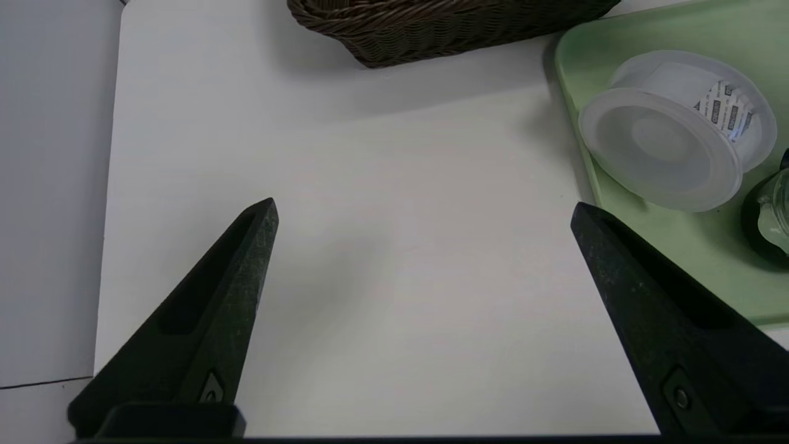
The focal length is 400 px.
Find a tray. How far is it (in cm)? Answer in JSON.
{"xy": [730, 29], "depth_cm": 33.7}
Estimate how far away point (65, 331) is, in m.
0.328
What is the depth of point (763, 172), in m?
0.300
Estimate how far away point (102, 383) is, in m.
0.064
